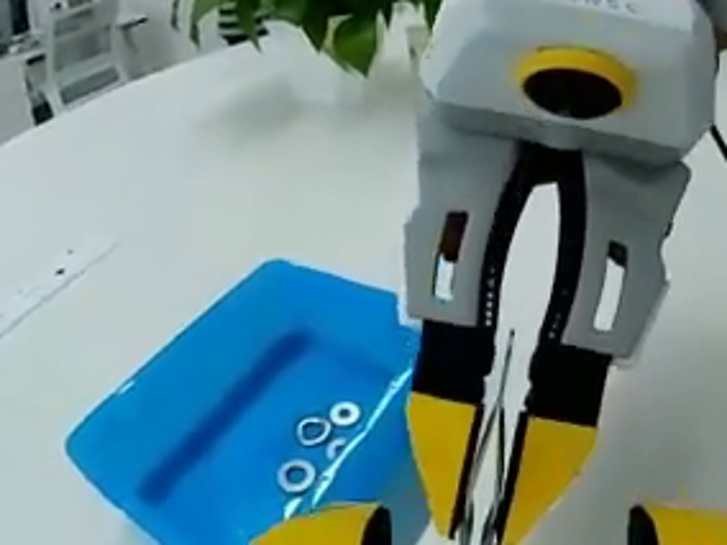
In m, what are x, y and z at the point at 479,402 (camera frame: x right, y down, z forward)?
(0.033, 0.038, 0.151)

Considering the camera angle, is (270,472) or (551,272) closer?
(270,472)

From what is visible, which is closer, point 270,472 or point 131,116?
point 270,472

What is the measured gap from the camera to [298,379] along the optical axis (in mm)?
306

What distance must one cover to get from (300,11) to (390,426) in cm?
51.2

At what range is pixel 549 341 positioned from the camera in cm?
14.9

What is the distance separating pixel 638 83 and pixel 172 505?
0.858 feet

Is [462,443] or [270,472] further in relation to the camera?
[270,472]

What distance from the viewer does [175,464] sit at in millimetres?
260

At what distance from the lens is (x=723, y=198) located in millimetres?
442

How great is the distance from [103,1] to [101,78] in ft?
1.34

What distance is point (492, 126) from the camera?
149 mm

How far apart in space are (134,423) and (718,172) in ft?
1.92

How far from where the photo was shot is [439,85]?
13.2 cm

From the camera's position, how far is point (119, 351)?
1.128ft

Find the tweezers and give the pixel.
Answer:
(500, 433)

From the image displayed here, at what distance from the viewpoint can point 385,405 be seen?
8.75 inches

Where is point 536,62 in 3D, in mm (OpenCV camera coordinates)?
(34, -44, 103)
